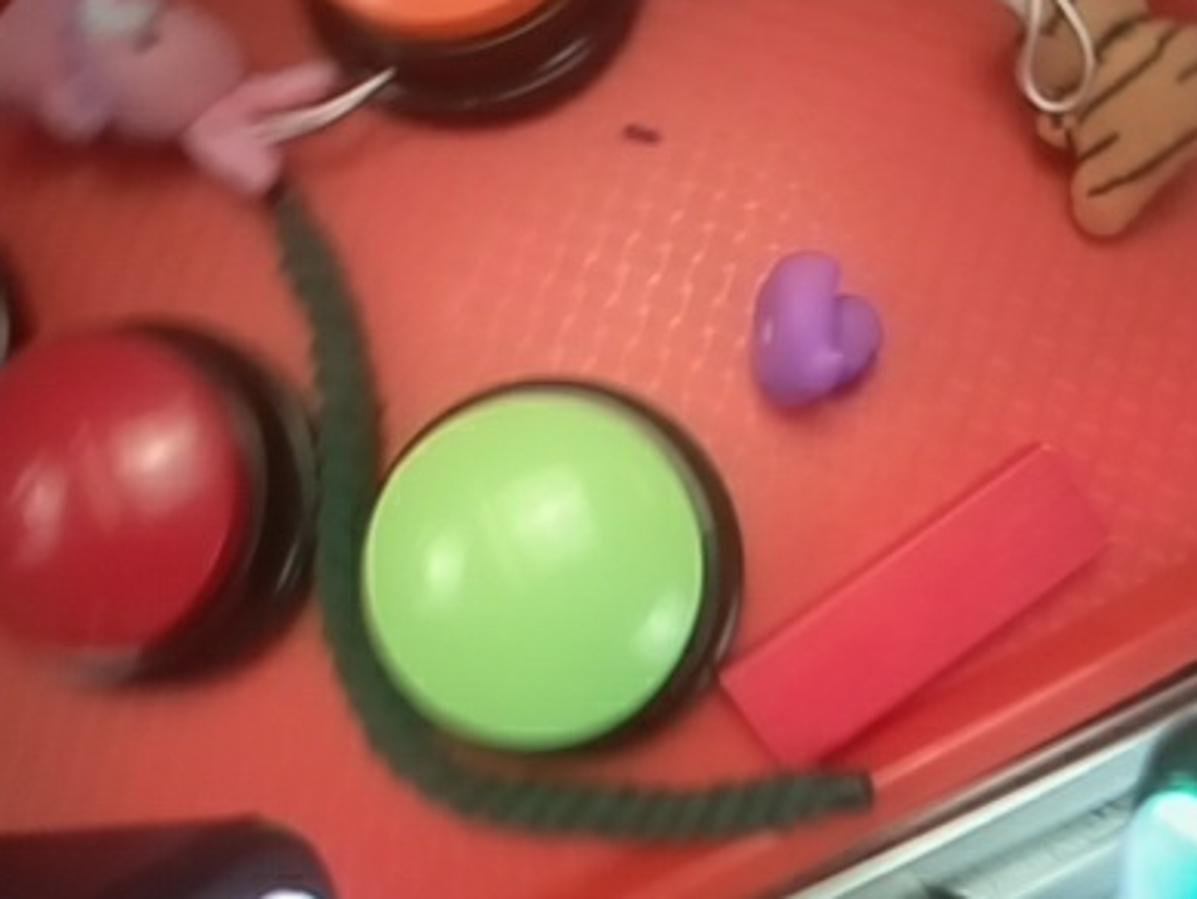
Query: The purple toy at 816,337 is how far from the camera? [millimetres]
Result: 219 mm
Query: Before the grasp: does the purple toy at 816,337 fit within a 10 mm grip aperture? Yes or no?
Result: No
